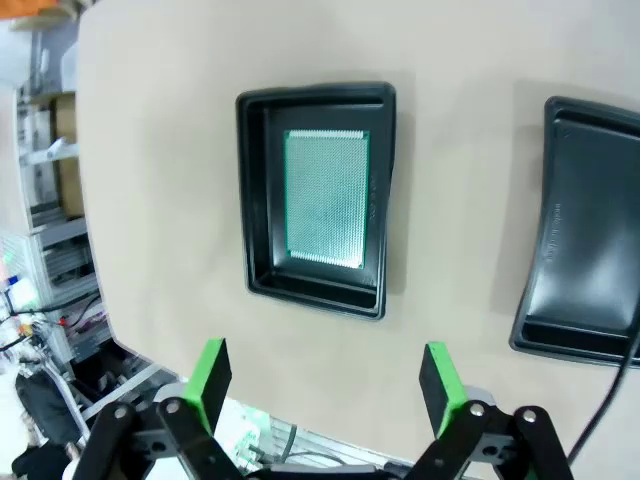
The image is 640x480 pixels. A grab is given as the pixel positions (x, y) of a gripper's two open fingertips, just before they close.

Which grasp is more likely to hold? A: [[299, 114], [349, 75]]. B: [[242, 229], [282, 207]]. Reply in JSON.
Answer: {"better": "B", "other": "slips"}

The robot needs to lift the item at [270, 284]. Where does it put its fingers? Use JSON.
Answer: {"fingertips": [[238, 225], [285, 201]]}

